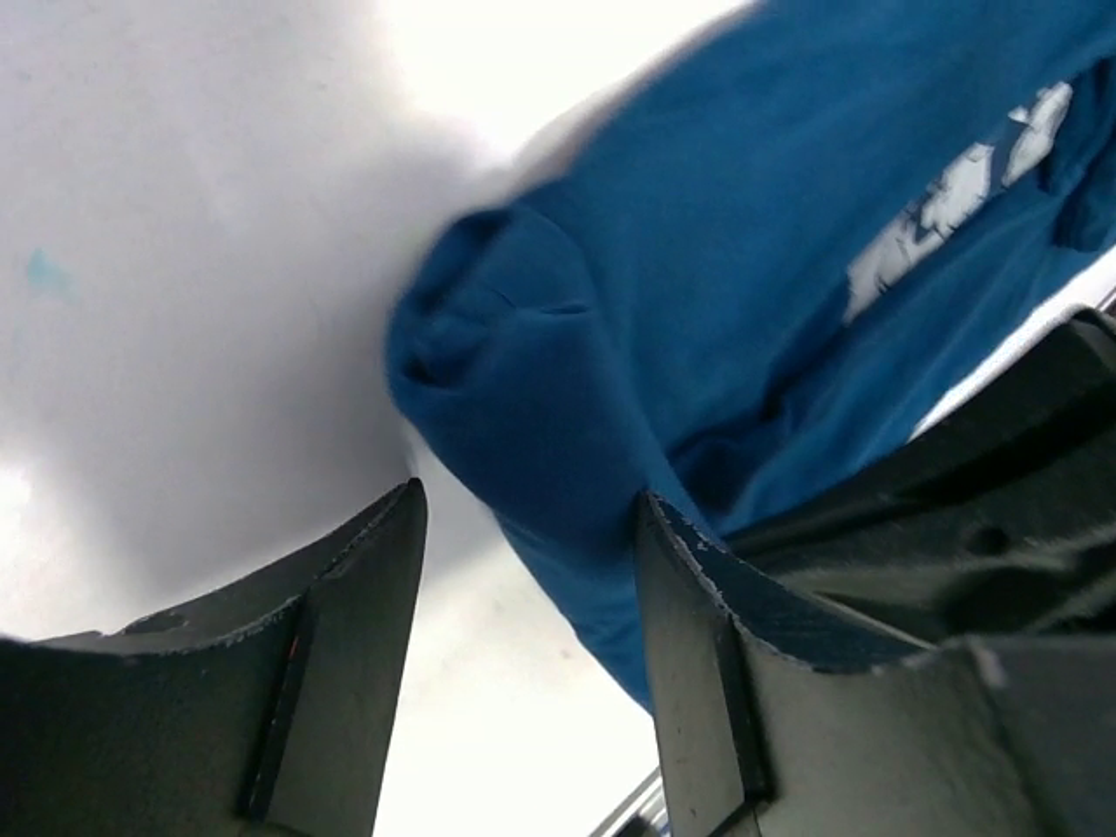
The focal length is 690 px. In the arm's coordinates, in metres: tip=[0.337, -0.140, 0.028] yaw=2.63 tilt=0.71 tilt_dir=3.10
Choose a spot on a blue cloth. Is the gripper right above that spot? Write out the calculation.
Blue cloth: pixel (672, 323)
Going straight down, the gripper lands at: (528, 504)
Offset right in the image ≈ 0.055 m
Offset up in the image ≈ 0.023 m
Image right, in the arm's axes = (cos(yaw), sin(yaw)) = (cos(2.63), sin(2.63)) = (-0.872, 0.490)
Image up, in the arm's axes = (-sin(yaw), cos(yaw)) = (-0.490, -0.872)
Move = offset right × image right + offset up × image up = 0.055 × (-0.872, 0.490) + 0.023 × (-0.490, -0.872) = (-0.059, 0.007) m
Goal = tip + move = (0.337, -0.140) + (-0.059, 0.007) = (0.278, -0.133) m
Length of the move = √((-0.059)² + 0.007²) = 0.059 m
Lined up (within 0.02 m)? 0.059 ≥ 0.02, so no
